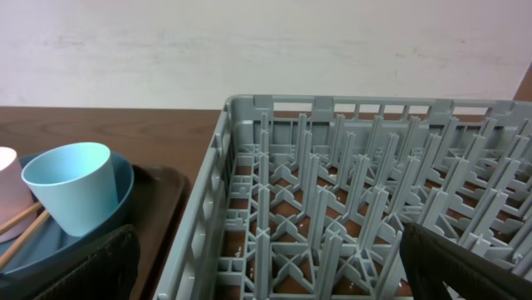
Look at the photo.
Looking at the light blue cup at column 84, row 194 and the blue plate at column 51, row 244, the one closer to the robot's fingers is the light blue cup.
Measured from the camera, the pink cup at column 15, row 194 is 275 millimeters away.
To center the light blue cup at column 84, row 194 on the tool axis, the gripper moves 175 millimeters left and 77 millimeters down.
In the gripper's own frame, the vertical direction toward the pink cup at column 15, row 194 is down.
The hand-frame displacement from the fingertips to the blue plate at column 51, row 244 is 228 millimeters left, 140 millimeters down and 143 millimeters forward.
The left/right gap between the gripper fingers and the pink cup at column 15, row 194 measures 256 millimeters left.
